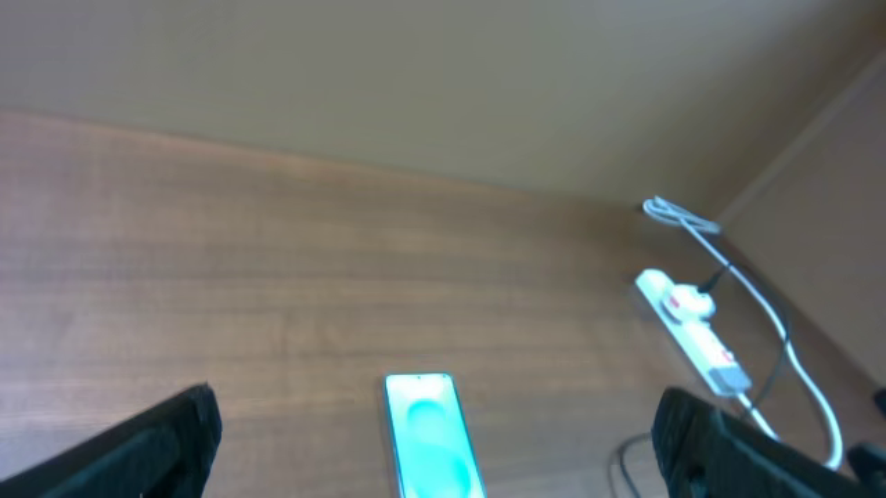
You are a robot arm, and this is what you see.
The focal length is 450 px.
In tool coordinates, the vertical delta from the gripper's pointing axis to the phone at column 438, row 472 is 10 inches down.
The forward distance from the fingertips along the tool axis to the phone is 7 inches.
